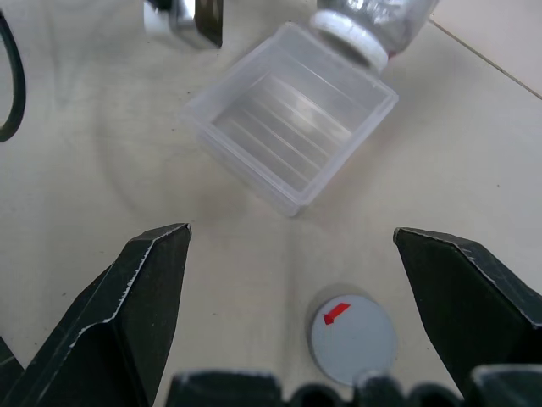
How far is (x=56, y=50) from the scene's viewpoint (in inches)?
9.66

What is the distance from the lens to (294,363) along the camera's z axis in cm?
18.3

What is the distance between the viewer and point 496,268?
6.8cm

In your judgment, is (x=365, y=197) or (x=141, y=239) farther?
(x=365, y=197)

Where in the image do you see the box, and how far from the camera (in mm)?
(288, 128), 240 mm

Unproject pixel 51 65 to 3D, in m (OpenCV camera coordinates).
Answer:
(-0.157, -0.100, 0.240)

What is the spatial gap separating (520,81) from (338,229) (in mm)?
219

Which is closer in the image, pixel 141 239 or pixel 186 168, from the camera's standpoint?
pixel 141 239

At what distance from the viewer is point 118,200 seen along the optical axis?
0.21 m

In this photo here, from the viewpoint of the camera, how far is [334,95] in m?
0.25

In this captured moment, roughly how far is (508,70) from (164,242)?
13.18 inches

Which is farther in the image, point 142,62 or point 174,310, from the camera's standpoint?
point 142,62

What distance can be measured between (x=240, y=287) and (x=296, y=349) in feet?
0.16

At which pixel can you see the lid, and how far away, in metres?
(353, 337), 0.189 metres

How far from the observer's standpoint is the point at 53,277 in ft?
0.61

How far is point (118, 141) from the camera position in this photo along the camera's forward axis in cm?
22.3

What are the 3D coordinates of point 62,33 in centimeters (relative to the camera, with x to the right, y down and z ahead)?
(-15.7, -13.0, 25.3)

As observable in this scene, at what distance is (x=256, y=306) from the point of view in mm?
193

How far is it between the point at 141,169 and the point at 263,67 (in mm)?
121
